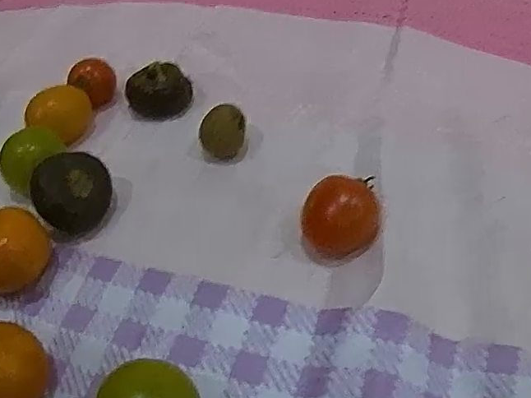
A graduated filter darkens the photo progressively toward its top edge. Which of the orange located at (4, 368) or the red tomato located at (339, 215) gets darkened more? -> the red tomato
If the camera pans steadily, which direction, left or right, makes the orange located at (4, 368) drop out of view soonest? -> right
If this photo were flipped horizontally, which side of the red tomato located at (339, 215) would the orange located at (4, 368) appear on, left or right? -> right
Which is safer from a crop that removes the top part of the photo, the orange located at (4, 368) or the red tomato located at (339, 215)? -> the orange
